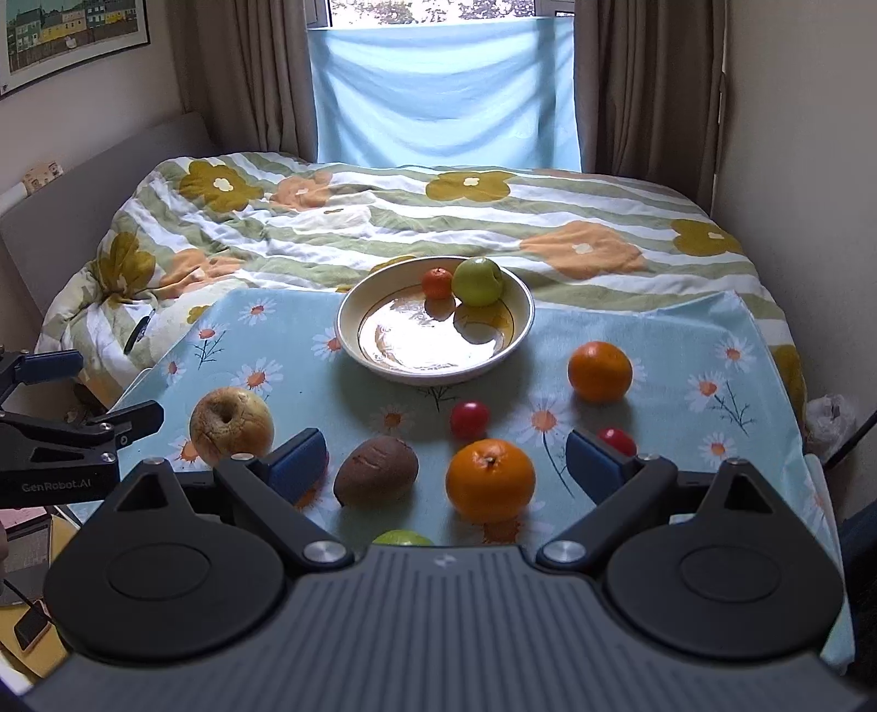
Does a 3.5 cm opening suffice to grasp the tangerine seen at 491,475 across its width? No.
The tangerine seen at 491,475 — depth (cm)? 24.8 cm, roughly.
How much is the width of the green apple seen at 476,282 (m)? It measures about 0.054 m.
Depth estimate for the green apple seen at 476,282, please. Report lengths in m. I'd say 0.420 m.
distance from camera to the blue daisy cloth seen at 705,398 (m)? Depth: 0.329 m.
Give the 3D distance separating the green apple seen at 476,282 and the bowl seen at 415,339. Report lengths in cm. Somewhere around 8.6 cm.
